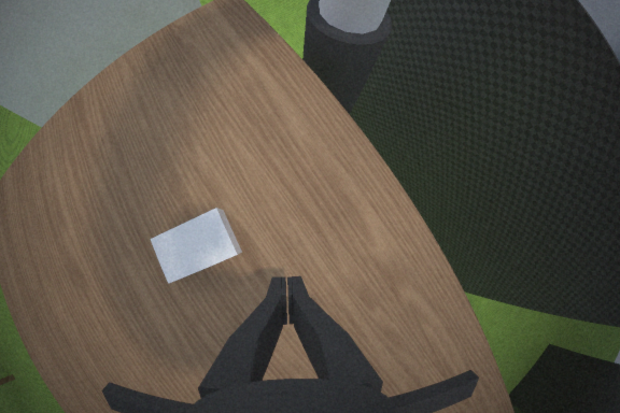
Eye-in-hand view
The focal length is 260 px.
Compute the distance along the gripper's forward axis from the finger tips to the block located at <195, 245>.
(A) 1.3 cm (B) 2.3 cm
(B) 2.3 cm
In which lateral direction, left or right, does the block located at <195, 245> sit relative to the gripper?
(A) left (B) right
(A) left
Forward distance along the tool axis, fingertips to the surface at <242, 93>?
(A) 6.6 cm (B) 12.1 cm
(A) 6.6 cm
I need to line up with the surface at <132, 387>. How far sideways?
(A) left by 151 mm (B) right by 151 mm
(A) left by 151 mm
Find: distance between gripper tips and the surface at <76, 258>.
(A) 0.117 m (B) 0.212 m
(B) 0.212 m
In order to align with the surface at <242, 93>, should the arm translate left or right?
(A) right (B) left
(B) left
